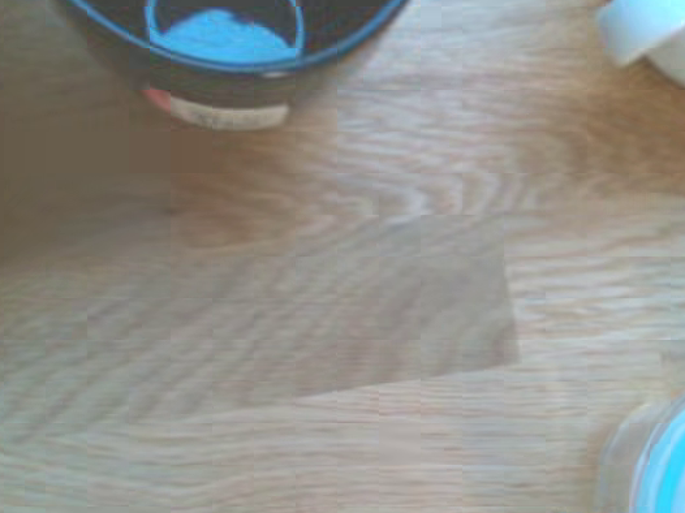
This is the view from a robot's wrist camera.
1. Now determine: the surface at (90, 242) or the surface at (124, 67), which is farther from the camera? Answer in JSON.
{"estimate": "surface at (90, 242)"}
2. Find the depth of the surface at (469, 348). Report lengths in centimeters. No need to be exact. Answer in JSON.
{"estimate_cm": 26}
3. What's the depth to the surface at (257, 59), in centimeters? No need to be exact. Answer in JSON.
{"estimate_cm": 25}
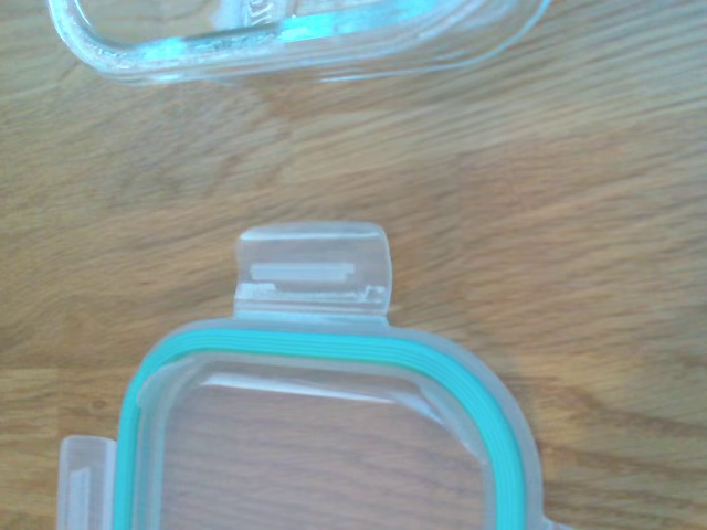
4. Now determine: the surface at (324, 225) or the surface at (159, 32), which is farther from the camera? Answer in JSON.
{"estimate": "surface at (159, 32)"}
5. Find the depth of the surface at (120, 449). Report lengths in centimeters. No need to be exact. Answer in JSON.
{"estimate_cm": 21}
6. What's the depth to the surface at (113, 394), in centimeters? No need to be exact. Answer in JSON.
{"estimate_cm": 22}
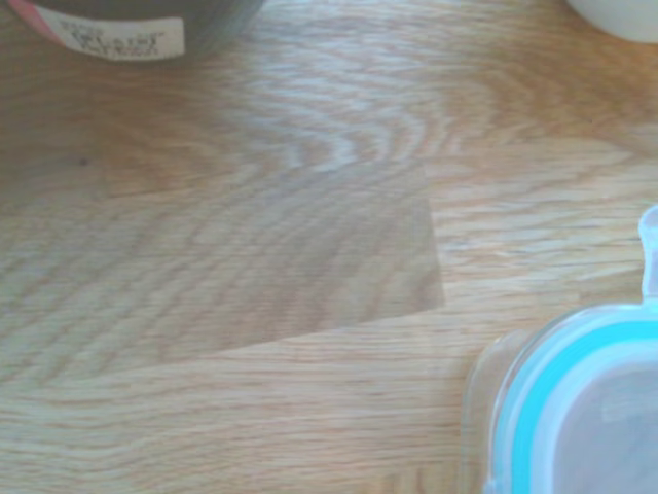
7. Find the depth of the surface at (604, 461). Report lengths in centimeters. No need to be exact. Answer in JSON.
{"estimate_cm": 22}
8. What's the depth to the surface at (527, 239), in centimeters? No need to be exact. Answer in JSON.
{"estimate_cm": 22}
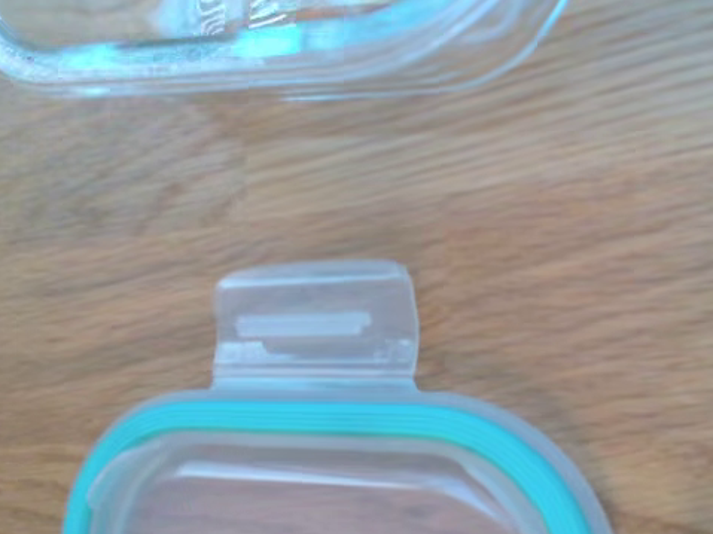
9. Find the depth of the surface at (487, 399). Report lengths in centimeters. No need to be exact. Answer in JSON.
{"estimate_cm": 17}
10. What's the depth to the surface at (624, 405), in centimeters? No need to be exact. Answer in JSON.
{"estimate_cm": 16}
